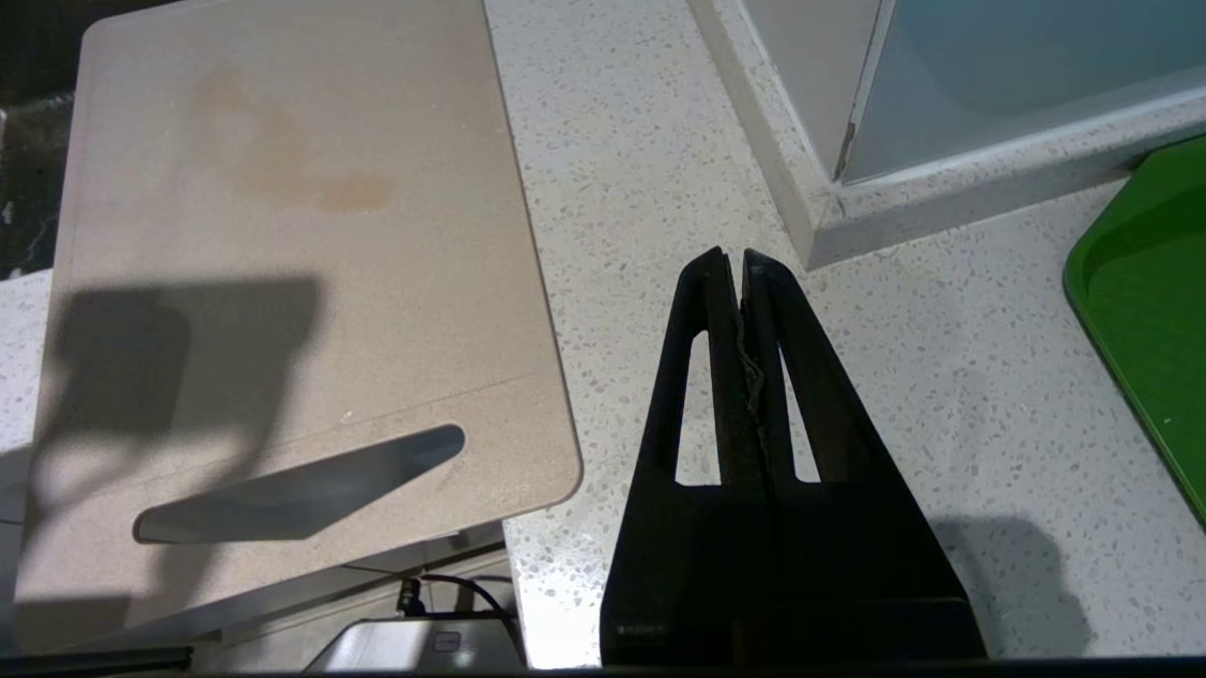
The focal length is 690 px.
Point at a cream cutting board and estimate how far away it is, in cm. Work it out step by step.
Position in the image: (295, 261)
Edges: (44, 343), (531, 230)
Span in the image = √((531 - 44)² + (343 - 230)²) = 500 px
Actual span ≈ 27.4 cm
Distance = focal length × actual span / span in the image = 690 × 27.4 / 500 = 37.8 cm
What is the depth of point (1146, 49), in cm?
30.8
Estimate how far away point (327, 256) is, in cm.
39.1
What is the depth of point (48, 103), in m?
0.752
